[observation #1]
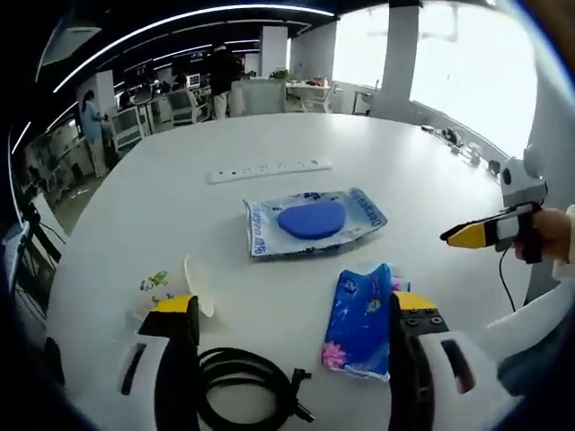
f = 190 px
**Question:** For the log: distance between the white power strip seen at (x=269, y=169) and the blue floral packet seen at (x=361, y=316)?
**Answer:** Roughly 357 mm.

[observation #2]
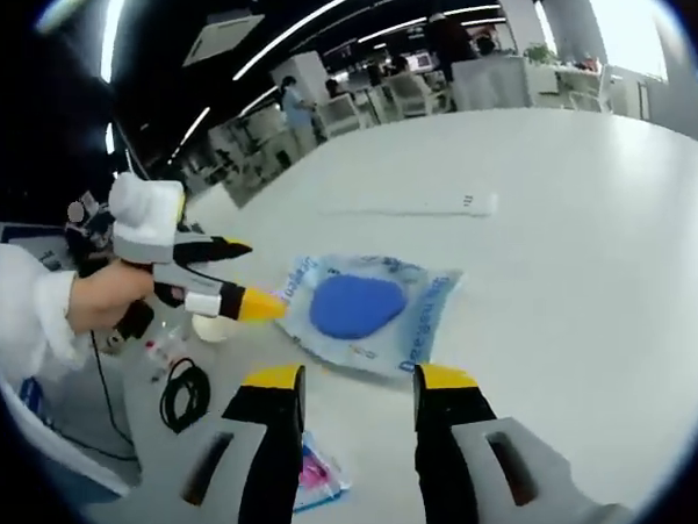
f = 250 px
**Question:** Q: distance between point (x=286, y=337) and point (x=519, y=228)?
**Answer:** Roughly 295 mm.

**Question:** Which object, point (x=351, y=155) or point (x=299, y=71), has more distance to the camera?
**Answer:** Point (x=299, y=71).

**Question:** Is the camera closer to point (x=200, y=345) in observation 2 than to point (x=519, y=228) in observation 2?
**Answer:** No.

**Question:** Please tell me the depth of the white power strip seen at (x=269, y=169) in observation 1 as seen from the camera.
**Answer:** Roughly 431 mm.

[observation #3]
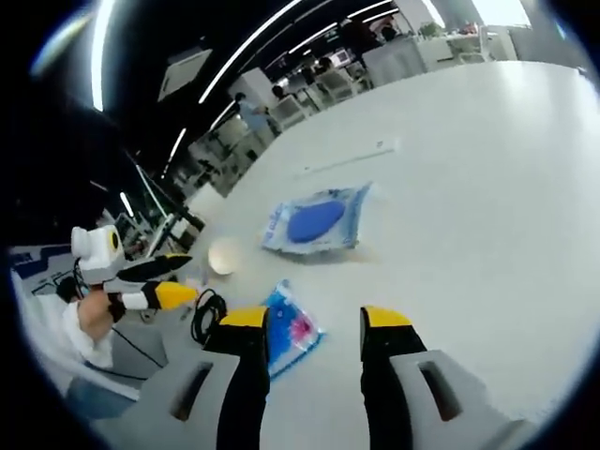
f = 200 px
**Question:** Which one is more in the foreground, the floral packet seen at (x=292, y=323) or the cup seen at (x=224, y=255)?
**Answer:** The floral packet.

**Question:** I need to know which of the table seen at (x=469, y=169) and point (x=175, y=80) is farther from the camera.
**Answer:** Point (x=175, y=80).

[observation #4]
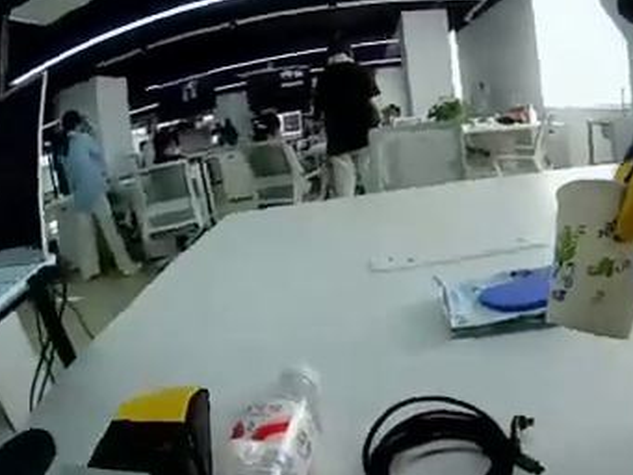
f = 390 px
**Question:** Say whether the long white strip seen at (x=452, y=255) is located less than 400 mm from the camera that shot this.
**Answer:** No.

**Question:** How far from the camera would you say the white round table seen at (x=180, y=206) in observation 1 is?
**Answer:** Roughly 322 mm.

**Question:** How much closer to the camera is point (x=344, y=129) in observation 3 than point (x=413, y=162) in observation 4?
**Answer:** 1208 mm.

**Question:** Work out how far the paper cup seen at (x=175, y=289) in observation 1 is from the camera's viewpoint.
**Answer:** Roughly 146 mm.

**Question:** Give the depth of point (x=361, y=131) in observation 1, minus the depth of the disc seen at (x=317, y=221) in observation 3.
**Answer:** 433 mm.

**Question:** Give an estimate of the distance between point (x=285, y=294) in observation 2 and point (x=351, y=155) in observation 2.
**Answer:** Roughly 538 mm.

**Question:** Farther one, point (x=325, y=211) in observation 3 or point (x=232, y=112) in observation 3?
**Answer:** Point (x=232, y=112) in observation 3.

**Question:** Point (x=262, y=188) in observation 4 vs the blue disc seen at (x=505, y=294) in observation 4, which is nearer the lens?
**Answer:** The blue disc seen at (x=505, y=294) in observation 4.

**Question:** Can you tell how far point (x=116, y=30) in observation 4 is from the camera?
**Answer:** Roughly 4091 mm.

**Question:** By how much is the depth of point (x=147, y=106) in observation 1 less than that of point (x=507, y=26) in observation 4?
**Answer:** 2237 mm.

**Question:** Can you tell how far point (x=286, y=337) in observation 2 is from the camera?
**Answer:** Roughly 264 mm.

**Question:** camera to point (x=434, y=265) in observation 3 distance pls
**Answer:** Roughly 161 mm.

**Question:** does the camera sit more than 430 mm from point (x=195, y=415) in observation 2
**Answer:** No.

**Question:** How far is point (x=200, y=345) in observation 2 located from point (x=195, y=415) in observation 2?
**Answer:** Roughly 134 mm.

